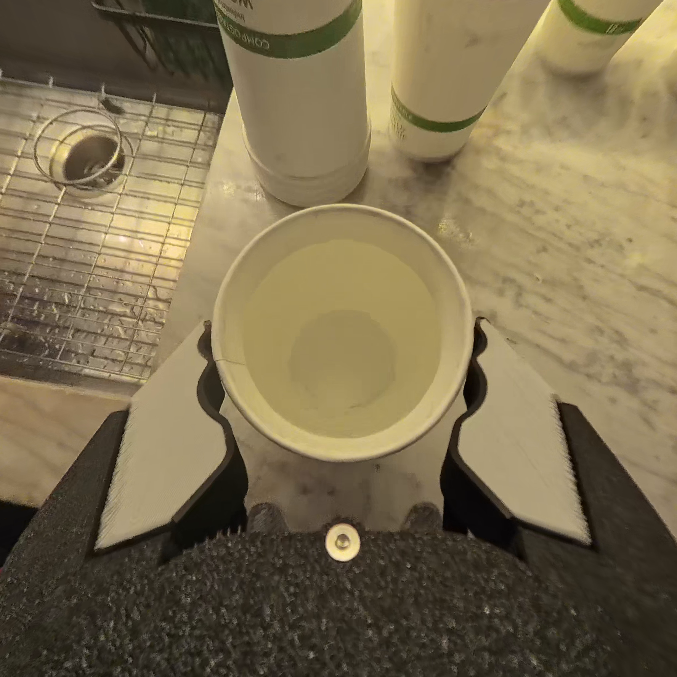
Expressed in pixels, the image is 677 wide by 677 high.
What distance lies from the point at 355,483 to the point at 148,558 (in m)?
0.159

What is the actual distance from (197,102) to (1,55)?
0.294m

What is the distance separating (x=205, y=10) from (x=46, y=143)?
0.321 meters

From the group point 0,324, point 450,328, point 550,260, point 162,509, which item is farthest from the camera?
point 0,324

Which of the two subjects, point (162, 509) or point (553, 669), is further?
point (162, 509)

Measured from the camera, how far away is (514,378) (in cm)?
9.3

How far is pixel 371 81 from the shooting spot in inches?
10.14

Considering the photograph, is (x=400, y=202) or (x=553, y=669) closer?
(x=553, y=669)

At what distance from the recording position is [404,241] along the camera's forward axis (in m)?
0.123

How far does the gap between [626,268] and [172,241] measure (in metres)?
0.485

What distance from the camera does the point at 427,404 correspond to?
105 mm

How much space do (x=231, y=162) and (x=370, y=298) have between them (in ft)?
0.607

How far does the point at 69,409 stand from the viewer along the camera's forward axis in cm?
20.9

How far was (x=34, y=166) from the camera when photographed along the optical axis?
1.487ft

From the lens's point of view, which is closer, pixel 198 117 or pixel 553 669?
pixel 553 669

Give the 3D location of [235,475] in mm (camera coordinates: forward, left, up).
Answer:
(70, 24, -32)

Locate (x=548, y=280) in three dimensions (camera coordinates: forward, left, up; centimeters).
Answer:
(21.9, -15.2, 4.1)

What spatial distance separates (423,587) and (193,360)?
0.290 feet

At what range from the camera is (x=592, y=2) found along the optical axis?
0.691ft

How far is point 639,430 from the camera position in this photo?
7.74 inches

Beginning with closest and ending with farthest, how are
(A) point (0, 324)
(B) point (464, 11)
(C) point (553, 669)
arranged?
(C) point (553, 669), (B) point (464, 11), (A) point (0, 324)

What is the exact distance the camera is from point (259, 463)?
0.652ft

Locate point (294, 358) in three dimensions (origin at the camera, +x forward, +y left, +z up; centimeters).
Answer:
(14.3, 2.0, -1.0)
